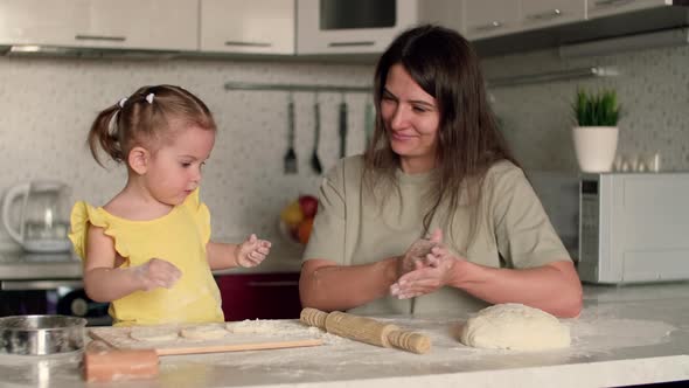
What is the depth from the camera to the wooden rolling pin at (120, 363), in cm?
137.2
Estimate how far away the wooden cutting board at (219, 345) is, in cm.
164.2
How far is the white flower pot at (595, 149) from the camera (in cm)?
293.9
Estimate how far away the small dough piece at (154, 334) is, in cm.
168.1
